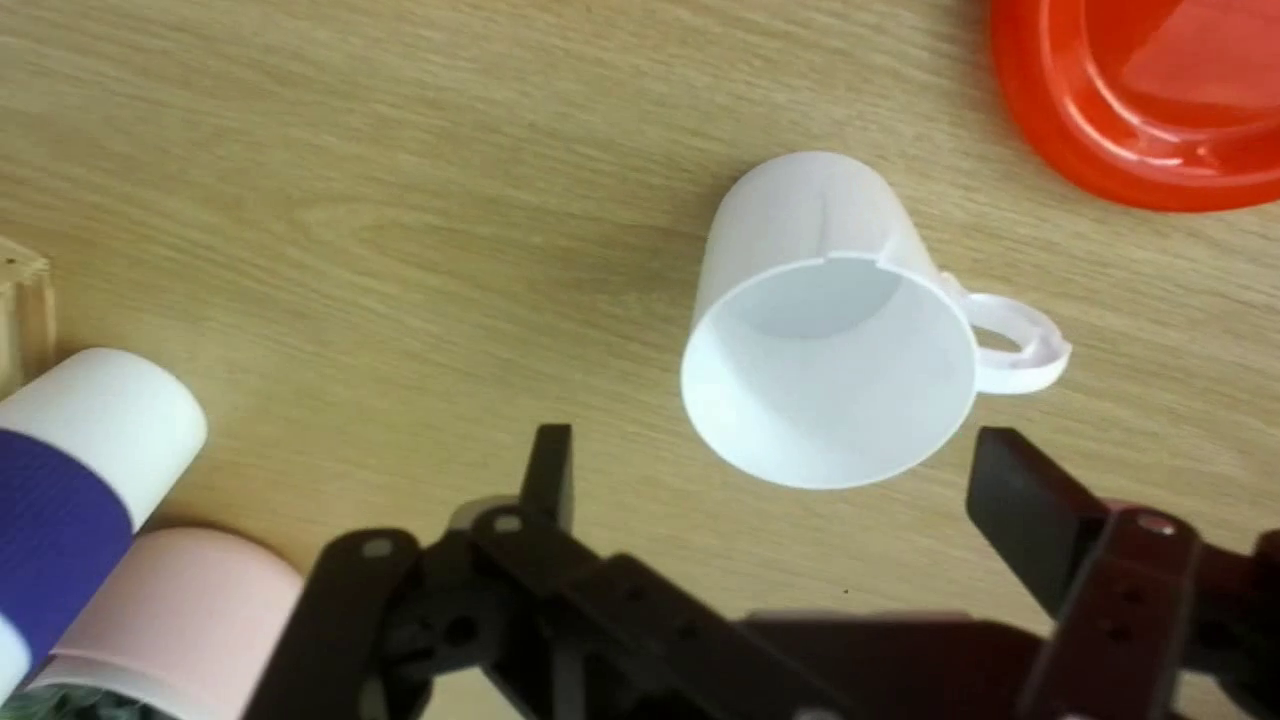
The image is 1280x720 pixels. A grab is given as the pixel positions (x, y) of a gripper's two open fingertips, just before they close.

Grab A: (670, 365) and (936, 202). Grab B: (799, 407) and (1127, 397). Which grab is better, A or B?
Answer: A

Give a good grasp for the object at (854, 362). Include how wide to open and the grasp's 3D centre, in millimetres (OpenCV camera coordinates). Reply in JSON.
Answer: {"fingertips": [[678, 268], [954, 227]], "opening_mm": 90, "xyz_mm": [56, -38, 244]}

